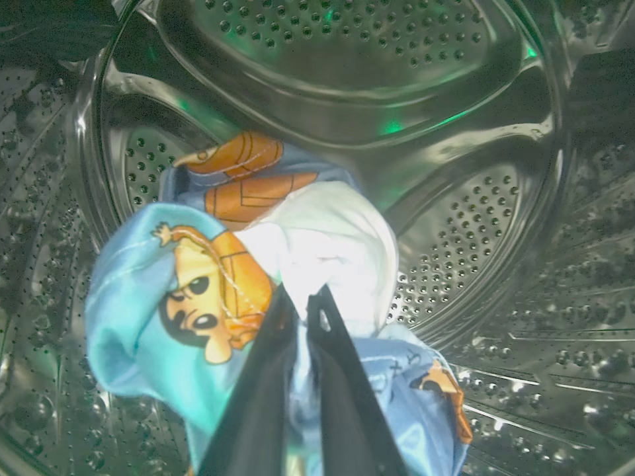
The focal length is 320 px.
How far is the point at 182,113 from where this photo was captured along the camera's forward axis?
32.7cm

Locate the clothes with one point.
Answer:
[152, 330]

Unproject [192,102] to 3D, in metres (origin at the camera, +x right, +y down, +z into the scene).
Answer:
(-0.123, -0.135, 0.321)

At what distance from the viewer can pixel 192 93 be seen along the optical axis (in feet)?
1.034

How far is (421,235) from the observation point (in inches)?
14.85

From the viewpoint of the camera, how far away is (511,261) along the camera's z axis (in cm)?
36.8

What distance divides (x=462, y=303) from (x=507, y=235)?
0.096 metres

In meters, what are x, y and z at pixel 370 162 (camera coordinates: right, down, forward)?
(0.057, -0.080, 0.346)

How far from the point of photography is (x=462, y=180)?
1.165 ft

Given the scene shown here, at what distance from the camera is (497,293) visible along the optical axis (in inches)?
14.82

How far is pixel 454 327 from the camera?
397mm

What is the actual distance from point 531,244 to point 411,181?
0.152m

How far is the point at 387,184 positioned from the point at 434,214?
0.068 meters

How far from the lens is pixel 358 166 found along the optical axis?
13.67 inches

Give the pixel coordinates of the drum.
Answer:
(484, 252)
